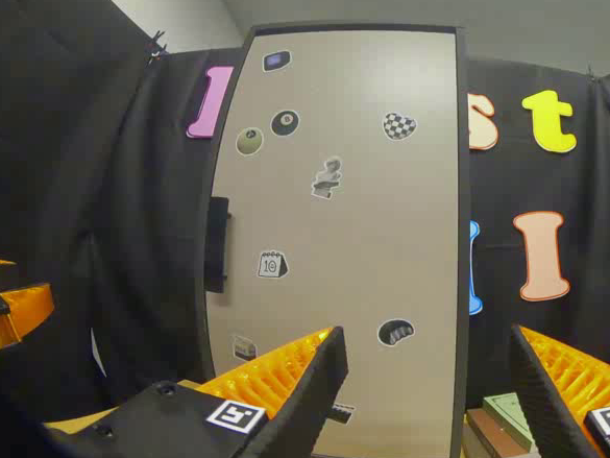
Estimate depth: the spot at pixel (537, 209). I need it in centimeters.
Roughly 88.4 cm.
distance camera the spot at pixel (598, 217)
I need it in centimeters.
Roughly 69.6 cm.
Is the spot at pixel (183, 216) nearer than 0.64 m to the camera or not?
No.
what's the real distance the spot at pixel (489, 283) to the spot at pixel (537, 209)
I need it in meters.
Roughly 0.325 m.
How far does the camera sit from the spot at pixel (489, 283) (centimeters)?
Roughly 92.2 cm.
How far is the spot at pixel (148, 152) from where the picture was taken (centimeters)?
Roughly 99.8 cm.
